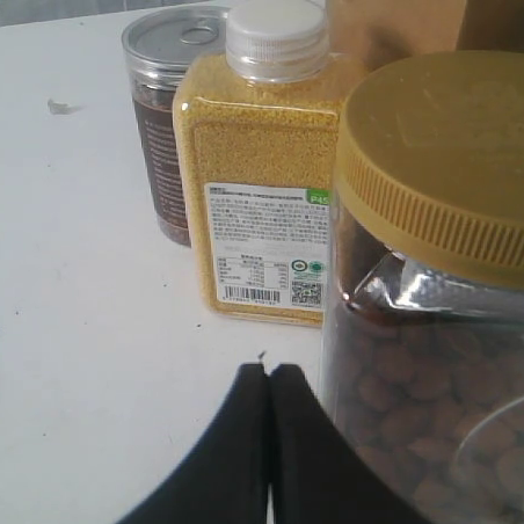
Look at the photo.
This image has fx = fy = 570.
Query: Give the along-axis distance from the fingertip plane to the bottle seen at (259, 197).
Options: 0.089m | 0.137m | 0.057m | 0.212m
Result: 0.137m
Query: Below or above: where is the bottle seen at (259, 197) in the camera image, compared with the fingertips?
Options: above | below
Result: above
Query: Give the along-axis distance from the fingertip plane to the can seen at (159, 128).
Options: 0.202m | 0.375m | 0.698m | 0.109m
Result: 0.202m
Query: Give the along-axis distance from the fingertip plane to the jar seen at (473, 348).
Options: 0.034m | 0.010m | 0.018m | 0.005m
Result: 0.034m
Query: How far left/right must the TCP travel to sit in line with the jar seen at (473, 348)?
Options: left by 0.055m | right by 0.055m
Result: right by 0.055m
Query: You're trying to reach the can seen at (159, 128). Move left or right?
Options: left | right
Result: left
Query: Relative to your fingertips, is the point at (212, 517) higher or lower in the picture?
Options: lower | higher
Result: lower
